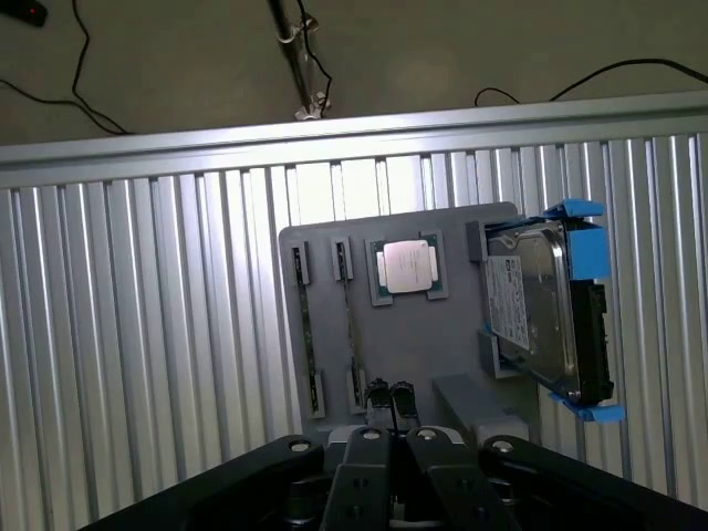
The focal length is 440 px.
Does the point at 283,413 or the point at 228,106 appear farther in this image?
the point at 228,106

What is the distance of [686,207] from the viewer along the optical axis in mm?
387

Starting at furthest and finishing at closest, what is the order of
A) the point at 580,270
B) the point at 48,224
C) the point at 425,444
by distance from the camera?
the point at 48,224, the point at 580,270, the point at 425,444

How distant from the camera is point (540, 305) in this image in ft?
0.84

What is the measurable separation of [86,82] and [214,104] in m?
0.35

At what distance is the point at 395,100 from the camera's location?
1.20 m

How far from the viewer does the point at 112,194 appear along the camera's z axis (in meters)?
0.38

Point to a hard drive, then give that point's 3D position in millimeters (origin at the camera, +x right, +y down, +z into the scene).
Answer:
(548,316), at (112, 27, 249)

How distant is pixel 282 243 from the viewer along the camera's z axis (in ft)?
1.23

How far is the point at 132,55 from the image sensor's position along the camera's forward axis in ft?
3.85

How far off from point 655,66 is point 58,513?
5.227 ft

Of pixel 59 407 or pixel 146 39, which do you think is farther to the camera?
pixel 146 39

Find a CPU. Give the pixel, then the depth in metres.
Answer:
(405, 269), 0.362 metres

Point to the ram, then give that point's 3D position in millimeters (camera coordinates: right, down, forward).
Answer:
(308, 332), at (-38, 52, 369)

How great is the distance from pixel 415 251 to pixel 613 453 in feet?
0.85

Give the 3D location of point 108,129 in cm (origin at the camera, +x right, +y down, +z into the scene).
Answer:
(-66.3, -38.2, 117.1)

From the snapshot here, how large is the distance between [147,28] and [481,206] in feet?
3.96

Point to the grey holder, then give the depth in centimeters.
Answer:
[444,336], 37.6 centimeters

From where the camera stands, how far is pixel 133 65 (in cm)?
117.4

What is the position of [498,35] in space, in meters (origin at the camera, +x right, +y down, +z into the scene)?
(0.406, -0.656, 1.207)

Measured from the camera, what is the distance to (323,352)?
1.225ft
